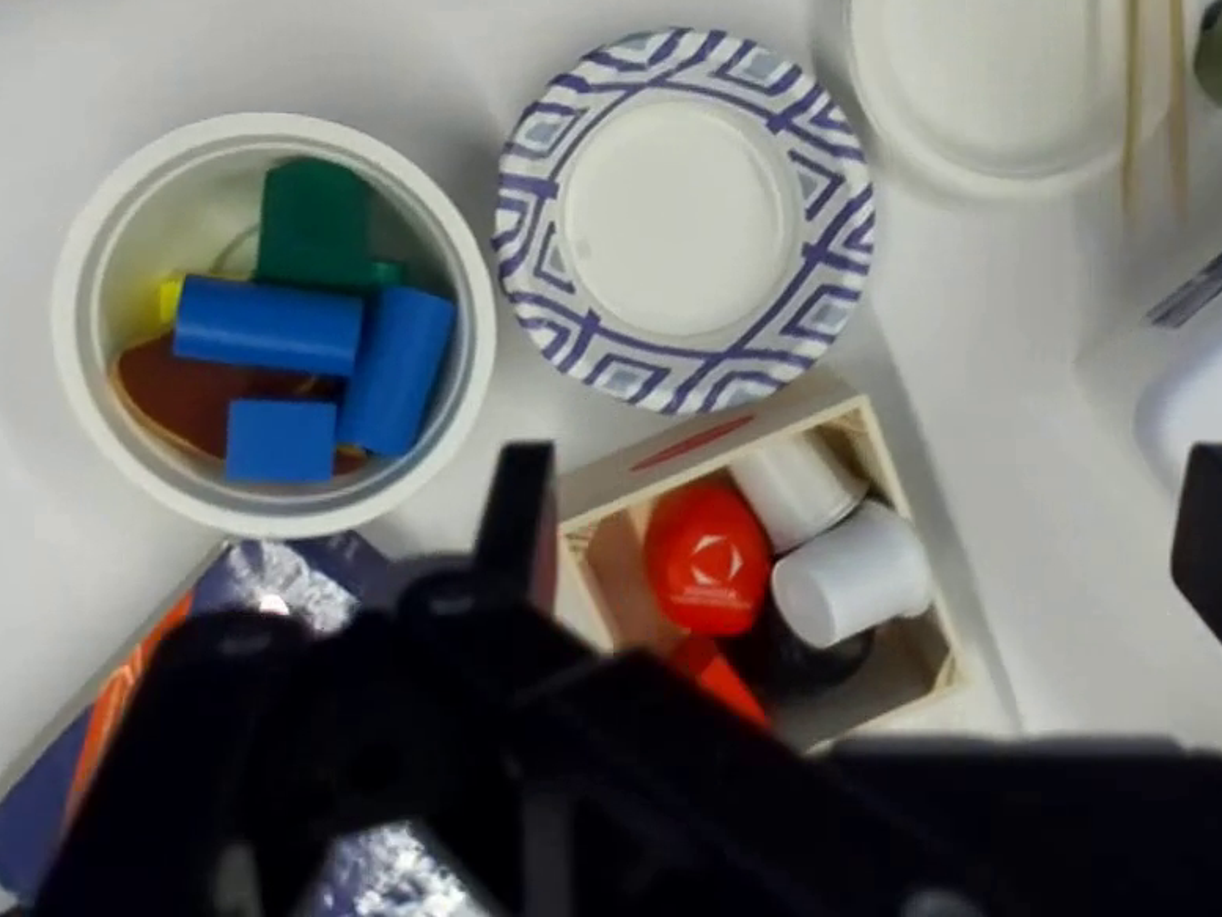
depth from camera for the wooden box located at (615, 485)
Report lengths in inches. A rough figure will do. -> The depth is 18 in.
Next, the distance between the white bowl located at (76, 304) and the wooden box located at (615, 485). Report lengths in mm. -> The distance is about 208 mm.
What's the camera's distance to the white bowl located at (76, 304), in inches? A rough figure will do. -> 16 in from the camera.
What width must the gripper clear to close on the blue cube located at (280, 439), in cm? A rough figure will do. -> 4 cm wide.
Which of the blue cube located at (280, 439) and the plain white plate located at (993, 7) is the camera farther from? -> The more distant is the plain white plate.
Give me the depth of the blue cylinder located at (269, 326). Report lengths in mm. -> The camera is 409 mm from the blue cylinder located at (269, 326).
